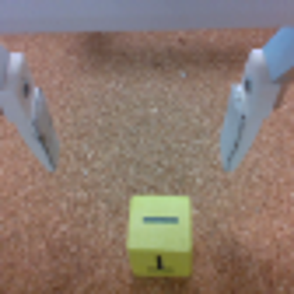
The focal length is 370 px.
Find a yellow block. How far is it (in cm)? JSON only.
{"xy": [162, 236], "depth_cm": 19.8}
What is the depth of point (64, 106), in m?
0.32
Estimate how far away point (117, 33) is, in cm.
38.7
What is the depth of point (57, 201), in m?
0.26
